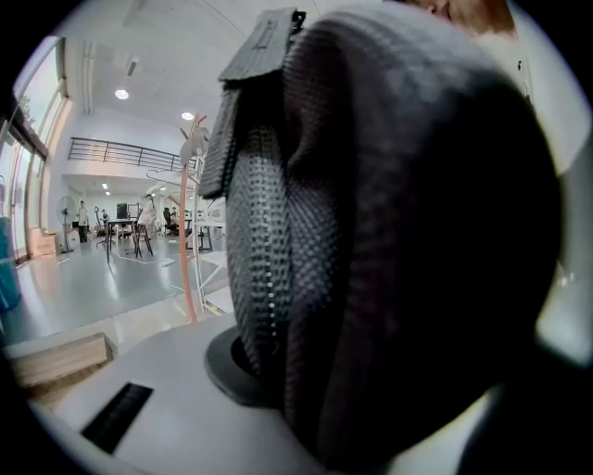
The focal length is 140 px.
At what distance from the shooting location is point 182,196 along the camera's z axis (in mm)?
641

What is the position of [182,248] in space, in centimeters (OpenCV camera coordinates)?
(-67.5, 7.3, 66.9)

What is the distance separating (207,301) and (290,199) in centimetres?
180.7

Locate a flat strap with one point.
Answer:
[258, 42]

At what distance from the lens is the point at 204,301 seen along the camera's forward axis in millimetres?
1325

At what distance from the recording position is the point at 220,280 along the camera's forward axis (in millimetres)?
1605

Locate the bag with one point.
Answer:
(371, 240)

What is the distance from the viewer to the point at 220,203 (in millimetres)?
1125

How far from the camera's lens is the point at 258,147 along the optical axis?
0.06m

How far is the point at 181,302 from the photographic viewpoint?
110.3 cm

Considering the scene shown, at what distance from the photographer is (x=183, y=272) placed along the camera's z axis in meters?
0.68

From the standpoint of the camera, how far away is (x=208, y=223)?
1.17 m

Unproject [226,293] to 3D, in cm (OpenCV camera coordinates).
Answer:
(-86.8, 70.0, 150.1)
